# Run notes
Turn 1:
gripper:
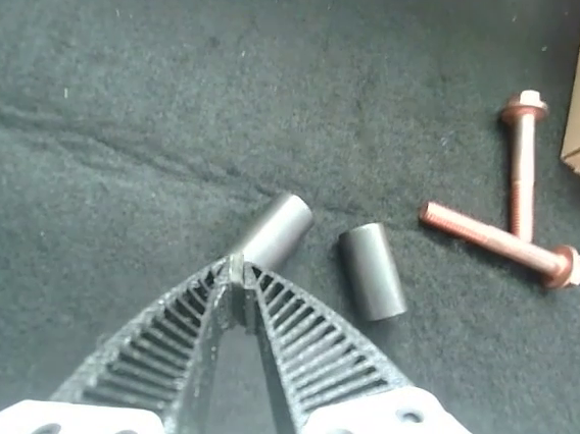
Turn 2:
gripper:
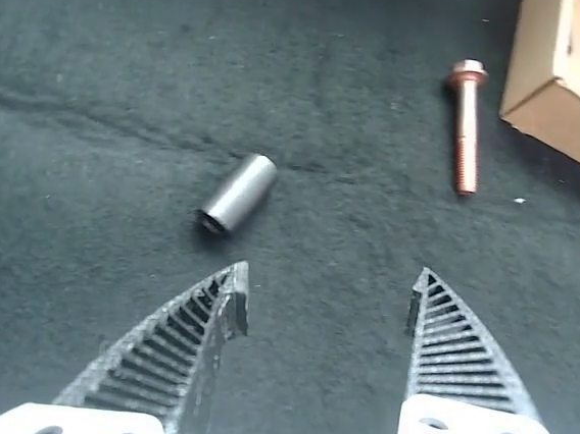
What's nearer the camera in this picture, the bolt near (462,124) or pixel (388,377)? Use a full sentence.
Weighing the bolt near (462,124) against pixel (388,377) for camera distance, the nearer is pixel (388,377).
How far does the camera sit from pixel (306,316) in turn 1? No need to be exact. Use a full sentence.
The picture puts pixel (306,316) in turn 1 at a depth of 0.11 meters.
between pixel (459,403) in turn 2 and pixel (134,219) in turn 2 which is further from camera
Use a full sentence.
Between pixel (459,403) in turn 2 and pixel (134,219) in turn 2, the one lying at greater depth is pixel (134,219) in turn 2.
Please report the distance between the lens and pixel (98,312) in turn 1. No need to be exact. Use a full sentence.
Along the camera's viewing axis, pixel (98,312) in turn 1 is 0.14 meters out.
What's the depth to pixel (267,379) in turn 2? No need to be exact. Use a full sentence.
Pixel (267,379) in turn 2 has a depth from the camera of 0.17 meters.
